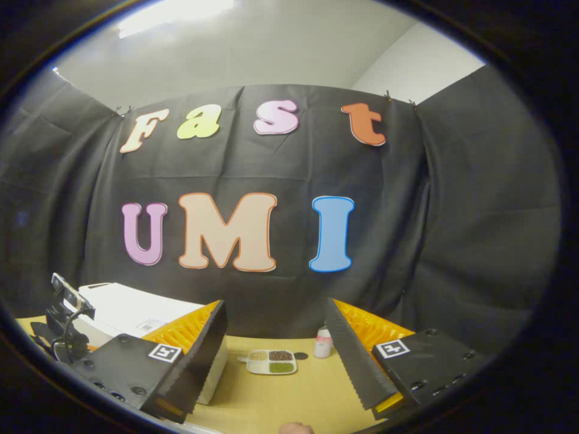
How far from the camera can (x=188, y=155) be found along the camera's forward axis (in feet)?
2.310

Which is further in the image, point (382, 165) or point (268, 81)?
point (268, 81)

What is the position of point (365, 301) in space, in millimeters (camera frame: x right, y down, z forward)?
(309, 377, 661)

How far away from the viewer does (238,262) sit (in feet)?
2.129

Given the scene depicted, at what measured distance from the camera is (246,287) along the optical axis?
644 millimetres

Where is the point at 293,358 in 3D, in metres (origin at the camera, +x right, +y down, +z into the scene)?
(0.026, 0.532, 0.477)

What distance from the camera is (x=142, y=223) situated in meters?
0.663

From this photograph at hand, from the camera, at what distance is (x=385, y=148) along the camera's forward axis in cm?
72.2

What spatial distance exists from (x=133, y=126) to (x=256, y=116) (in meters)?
0.753

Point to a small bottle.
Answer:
(322,343)

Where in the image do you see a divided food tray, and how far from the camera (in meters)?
(269, 361), 0.457 meters

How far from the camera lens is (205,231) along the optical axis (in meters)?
0.659

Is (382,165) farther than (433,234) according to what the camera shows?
Yes

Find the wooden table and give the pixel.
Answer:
(304, 398)

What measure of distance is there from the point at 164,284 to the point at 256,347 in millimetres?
466

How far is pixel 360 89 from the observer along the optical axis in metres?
1.502

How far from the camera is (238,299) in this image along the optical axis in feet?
2.092

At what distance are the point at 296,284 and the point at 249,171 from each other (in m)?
0.502

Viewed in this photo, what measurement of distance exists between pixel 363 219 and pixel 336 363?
0.601 m

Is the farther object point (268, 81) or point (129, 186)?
point (268, 81)
